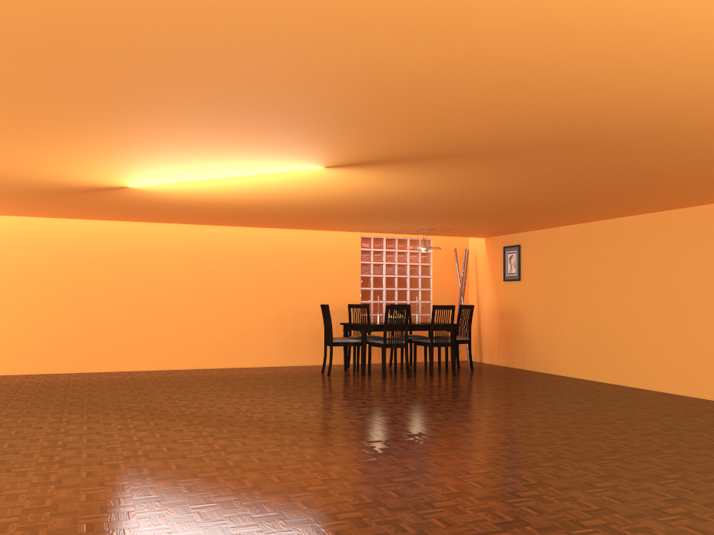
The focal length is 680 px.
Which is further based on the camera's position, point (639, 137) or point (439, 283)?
point (439, 283)

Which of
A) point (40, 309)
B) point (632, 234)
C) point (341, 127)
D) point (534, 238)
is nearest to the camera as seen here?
point (341, 127)

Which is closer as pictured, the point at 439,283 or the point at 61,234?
the point at 61,234

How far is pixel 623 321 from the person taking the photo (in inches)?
271

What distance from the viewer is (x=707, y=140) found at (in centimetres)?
361

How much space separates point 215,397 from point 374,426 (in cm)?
186

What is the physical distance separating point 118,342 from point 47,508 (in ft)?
17.8

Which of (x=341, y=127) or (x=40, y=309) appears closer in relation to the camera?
(x=341, y=127)

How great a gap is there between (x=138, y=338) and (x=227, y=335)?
1036mm

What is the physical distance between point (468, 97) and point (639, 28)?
855 mm

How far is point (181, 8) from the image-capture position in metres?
2.03

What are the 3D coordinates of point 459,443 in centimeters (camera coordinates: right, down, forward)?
(61, 105, 406)

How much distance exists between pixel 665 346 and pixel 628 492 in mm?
3744

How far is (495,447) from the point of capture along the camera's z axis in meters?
3.94

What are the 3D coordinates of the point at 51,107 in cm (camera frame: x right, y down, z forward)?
(-138, -72, 311)

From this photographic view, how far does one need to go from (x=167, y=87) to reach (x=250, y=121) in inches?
23.0

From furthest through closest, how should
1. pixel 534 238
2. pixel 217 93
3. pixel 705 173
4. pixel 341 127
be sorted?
pixel 534 238
pixel 705 173
pixel 341 127
pixel 217 93

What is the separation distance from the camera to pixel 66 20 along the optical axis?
2126mm

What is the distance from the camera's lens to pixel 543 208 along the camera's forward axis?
6298 mm

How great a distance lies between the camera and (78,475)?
130 inches

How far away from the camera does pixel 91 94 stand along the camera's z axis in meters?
2.89

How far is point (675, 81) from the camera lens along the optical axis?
2.64m

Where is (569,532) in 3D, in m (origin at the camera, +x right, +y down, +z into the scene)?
(0.78, 0.98, 2.50)
